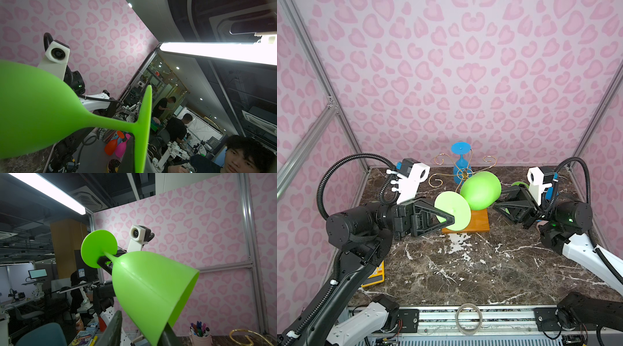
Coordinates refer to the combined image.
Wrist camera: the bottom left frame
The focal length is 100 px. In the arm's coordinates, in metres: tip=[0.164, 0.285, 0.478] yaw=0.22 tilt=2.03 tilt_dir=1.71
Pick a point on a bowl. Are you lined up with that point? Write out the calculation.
Bowl: at (149, 286)
Spot straight below the gripper: (137, 320)
Offset right in the picture ≈ 0.015 m
Offset up in the picture ≈ -0.015 m (as if seen from straight overhead; perspective puts the point's pixel above the landing spot)
Picture right, in the arm's axes = (cos(yaw), sin(yaw)) = (cos(0.22), sin(0.22)) = (0.976, 0.218)
Picture up, in the arm's axes = (-sin(yaw), cos(yaw)) = (-0.218, 0.976)
Move = offset right × picture right + offset up × picture up = 0.015 × (0.976, 0.218) + (-0.015) × (-0.218, 0.976) = (0.018, -0.011) m
Target = tip + move = (0.164, 0.285) + (0.018, -0.011) = (0.182, 0.274) m
Distance to move = √(0.018² + (-0.011)²) = 0.021 m
Lined up (within 0.02 m)? 0.021 ≥ 0.02, so no
